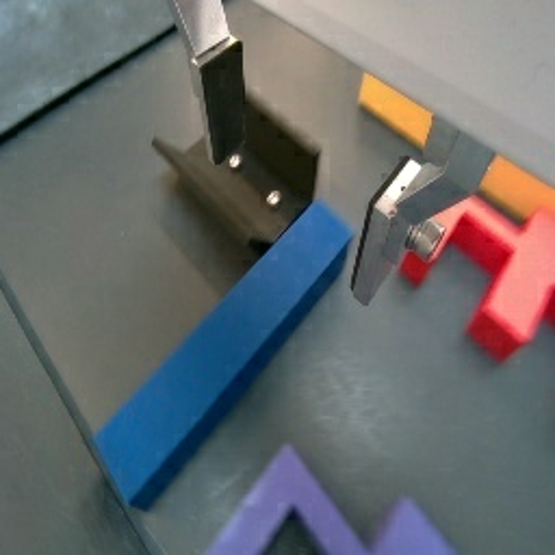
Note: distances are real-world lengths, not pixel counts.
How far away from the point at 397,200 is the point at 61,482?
0.22m

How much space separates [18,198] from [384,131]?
36.4cm

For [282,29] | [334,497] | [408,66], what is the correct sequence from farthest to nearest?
[282,29]
[334,497]
[408,66]

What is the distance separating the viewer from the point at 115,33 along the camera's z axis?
1.275 ft

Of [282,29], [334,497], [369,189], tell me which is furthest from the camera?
[282,29]

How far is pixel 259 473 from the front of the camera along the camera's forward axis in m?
0.22

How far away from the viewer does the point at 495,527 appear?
211mm

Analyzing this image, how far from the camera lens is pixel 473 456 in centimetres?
22.8

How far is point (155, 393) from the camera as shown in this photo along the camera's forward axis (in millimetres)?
205

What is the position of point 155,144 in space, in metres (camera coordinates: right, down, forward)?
(-0.102, -0.087, 0.294)

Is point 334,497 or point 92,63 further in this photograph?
point 92,63

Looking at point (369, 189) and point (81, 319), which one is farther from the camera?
point (369, 189)

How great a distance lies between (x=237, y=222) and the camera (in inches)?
10.23

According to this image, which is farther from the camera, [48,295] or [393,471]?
[48,295]

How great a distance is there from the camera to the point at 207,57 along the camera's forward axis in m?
0.14

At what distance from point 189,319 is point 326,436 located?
0.12 meters

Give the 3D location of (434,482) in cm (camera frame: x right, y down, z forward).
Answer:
(10.8, 10.2, 22.1)

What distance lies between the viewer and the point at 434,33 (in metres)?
0.06

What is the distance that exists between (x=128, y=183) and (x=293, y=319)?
0.631 feet

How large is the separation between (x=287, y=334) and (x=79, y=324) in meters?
0.16

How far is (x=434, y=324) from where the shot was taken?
267 millimetres

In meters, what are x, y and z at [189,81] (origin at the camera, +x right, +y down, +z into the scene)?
(-0.094, -0.169, 0.386)

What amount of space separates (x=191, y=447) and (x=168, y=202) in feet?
0.56
